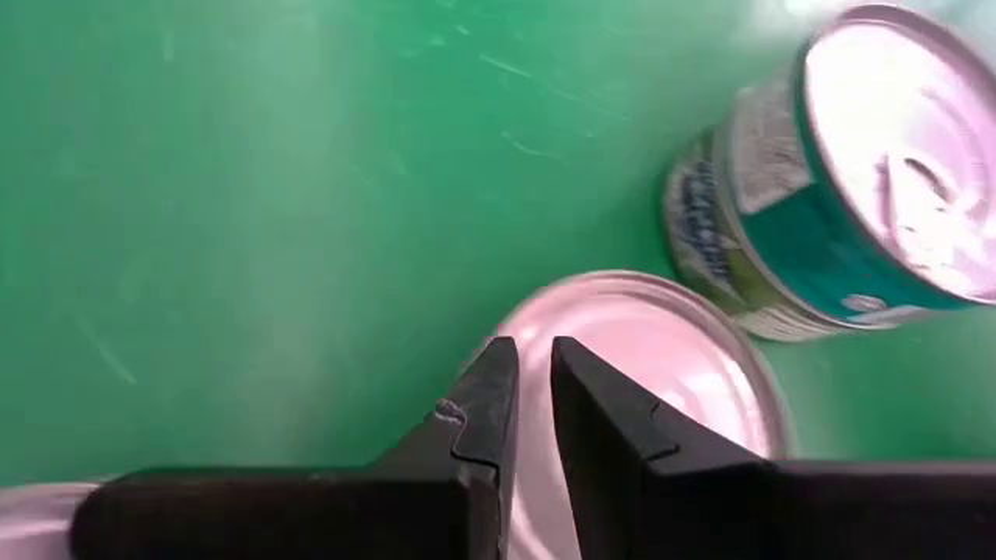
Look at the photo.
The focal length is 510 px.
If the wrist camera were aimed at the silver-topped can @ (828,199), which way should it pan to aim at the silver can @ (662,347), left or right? Left
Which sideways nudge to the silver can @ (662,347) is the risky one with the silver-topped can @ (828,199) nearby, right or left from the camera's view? Right
